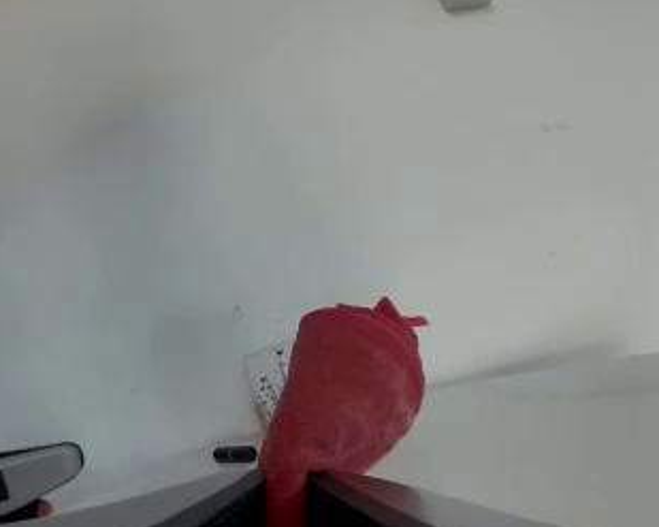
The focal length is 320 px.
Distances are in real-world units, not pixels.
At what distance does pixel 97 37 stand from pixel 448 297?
71.2 cm

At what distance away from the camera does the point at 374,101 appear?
44.4cm

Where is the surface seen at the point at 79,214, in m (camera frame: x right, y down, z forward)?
(-0.405, -0.092, 0.444)

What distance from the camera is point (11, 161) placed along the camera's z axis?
16.79 inches

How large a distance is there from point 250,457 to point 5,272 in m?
0.576

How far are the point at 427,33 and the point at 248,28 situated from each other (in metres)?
0.263

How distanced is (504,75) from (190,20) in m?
0.482

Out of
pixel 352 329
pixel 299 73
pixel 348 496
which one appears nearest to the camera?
pixel 348 496

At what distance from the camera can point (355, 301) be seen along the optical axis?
466 millimetres

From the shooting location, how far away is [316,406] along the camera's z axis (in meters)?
0.101

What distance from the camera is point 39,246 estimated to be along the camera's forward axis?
444mm

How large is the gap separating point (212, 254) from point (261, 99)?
0.238 m

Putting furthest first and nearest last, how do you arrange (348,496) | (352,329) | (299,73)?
(299,73) > (352,329) > (348,496)

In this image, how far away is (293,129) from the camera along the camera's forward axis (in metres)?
0.445

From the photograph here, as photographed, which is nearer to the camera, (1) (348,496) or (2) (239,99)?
(1) (348,496)

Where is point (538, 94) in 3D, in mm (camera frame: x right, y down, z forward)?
(329, -270, 447)

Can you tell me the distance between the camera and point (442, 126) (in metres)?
0.450

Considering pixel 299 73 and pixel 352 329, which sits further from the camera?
pixel 299 73

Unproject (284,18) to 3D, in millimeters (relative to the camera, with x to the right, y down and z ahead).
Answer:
(-59, -368, 427)

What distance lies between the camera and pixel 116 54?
1.378 feet

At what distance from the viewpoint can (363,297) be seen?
46.6cm

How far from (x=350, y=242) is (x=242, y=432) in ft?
1.165

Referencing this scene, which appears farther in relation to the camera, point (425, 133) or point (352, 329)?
point (425, 133)
